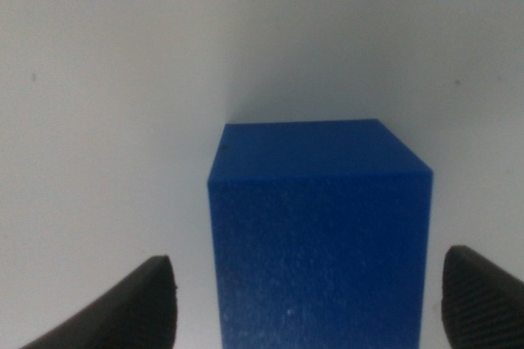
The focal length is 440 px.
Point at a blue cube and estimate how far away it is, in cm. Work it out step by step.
Pixel: (320, 184)
Opposite edges: (212, 234), (427, 234)
Size in pixels = 427 - 212 = 215 px
True size: about 5.8 cm
Distance = focal length * true size / size in pixels = 440 * 5.8 / 215 = 11.9 cm
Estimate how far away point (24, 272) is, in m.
0.16
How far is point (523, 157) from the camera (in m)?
0.16
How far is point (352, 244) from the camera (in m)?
0.12
